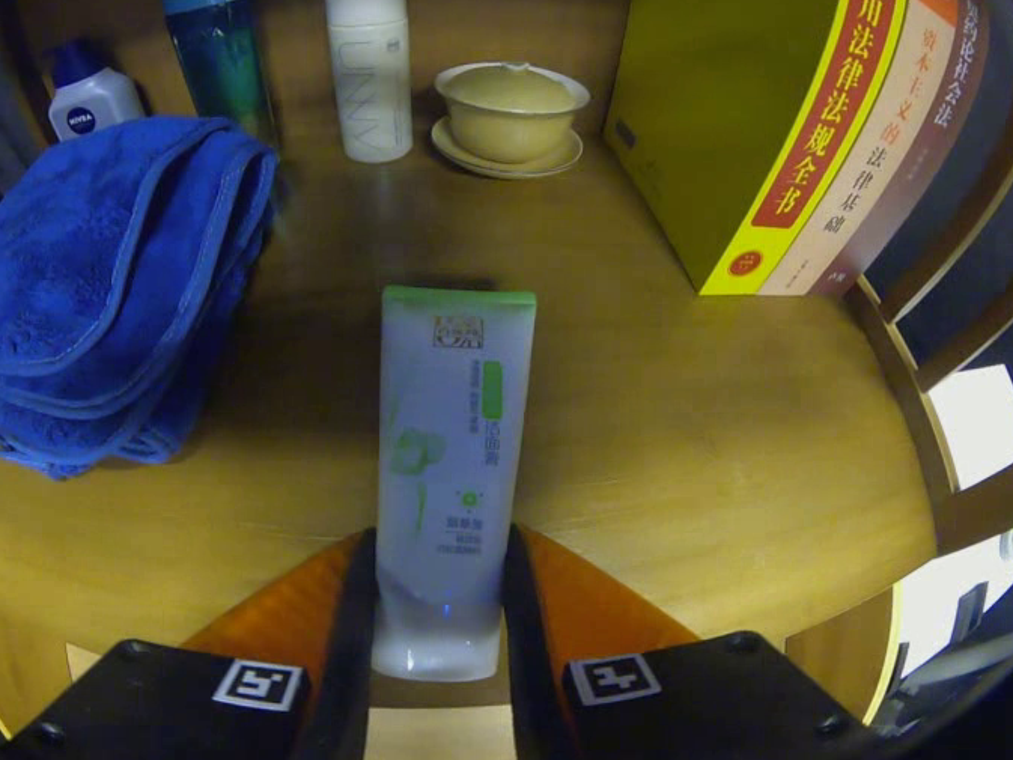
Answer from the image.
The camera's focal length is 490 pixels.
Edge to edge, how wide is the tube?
0.034 m

